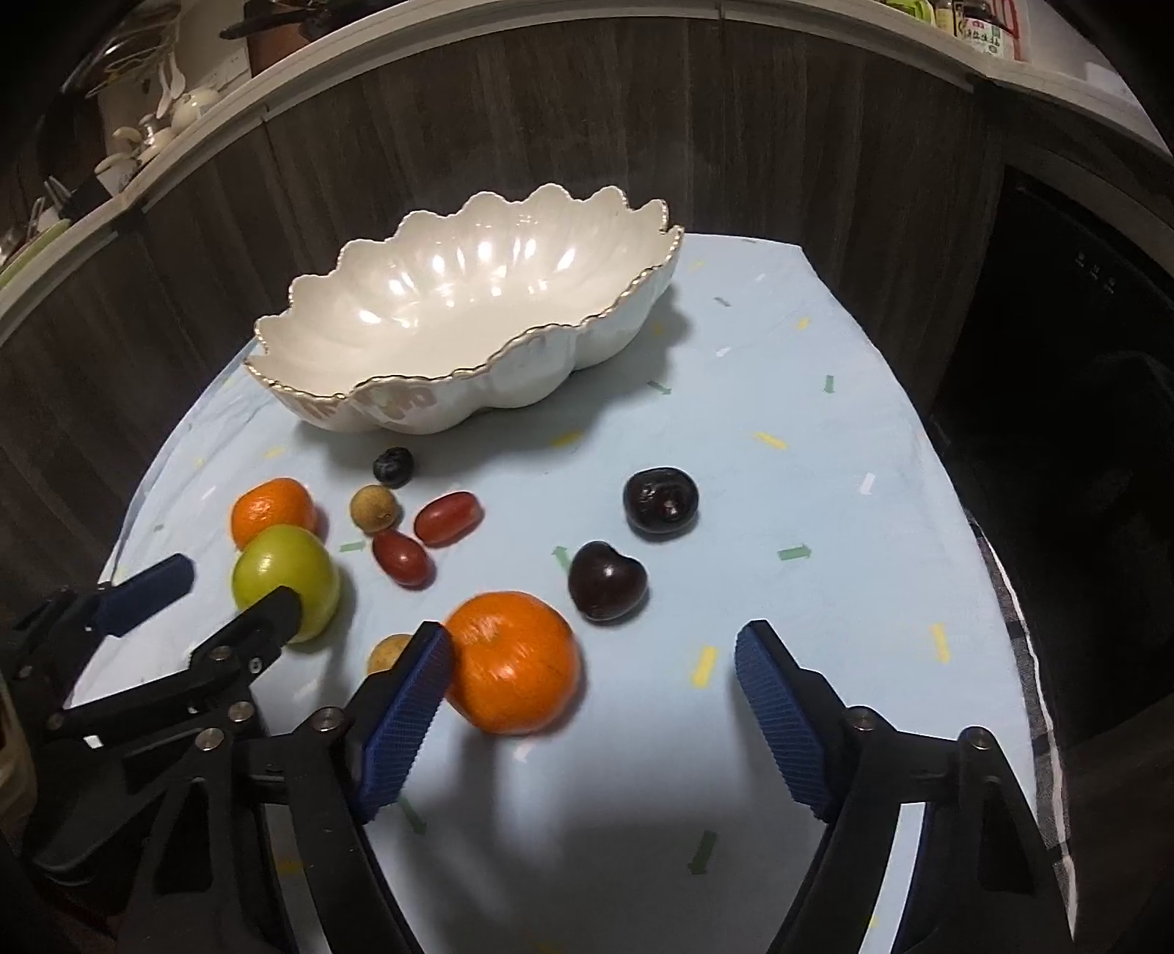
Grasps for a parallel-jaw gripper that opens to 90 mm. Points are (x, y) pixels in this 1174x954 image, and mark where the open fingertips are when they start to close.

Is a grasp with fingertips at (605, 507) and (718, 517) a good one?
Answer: Yes

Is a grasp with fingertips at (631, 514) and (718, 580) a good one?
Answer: No

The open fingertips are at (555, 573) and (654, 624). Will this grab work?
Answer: Yes

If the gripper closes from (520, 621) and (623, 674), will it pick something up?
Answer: No

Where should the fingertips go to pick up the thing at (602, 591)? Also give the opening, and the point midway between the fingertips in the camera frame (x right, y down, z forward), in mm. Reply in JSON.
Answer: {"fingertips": [[543, 605], [675, 579]], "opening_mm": 48, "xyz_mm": [5, 31, 159]}

